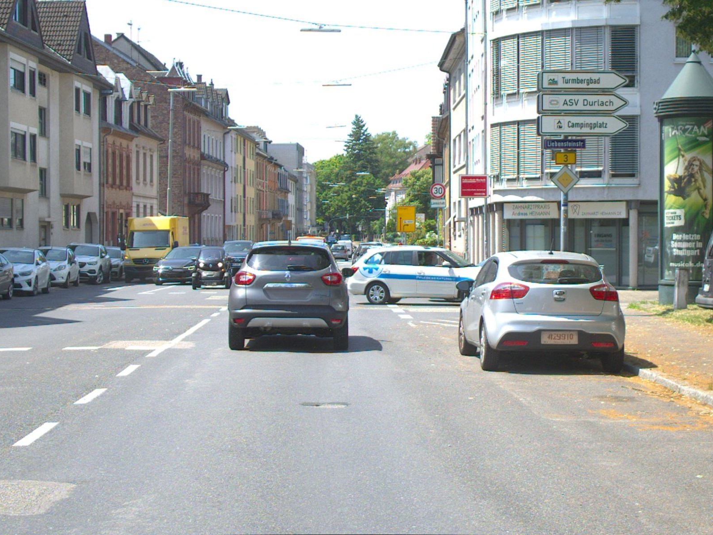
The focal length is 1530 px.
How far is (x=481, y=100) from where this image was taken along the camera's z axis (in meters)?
63.2

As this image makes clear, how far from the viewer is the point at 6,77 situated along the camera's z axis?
6036cm

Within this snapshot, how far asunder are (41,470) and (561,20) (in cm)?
4002

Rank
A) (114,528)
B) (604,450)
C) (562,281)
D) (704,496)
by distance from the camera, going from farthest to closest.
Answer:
(562,281) → (604,450) → (704,496) → (114,528)

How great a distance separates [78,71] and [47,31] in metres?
7.00

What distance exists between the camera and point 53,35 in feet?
214

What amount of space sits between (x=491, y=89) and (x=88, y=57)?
76.2 feet

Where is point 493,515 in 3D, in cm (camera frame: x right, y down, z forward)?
(77, 138, 858)

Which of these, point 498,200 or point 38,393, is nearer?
point 38,393

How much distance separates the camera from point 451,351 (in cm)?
2221

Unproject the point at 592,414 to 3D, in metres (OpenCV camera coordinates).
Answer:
(2.17, 1.35, 14.07)

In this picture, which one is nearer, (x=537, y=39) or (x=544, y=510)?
(x=544, y=510)

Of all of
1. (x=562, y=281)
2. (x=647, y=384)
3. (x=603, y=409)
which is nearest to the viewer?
(x=603, y=409)

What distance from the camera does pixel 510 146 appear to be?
5039cm

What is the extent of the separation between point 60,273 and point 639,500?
4191cm

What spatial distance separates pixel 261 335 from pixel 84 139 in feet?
171

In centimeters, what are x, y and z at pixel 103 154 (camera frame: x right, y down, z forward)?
(-1260, -561, 7589)

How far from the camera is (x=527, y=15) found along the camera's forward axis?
162 ft

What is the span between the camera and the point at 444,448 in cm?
1147

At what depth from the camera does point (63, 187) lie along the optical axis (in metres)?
70.3

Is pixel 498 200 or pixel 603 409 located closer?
pixel 603 409

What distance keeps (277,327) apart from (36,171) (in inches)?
1712

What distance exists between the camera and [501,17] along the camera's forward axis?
53052 millimetres
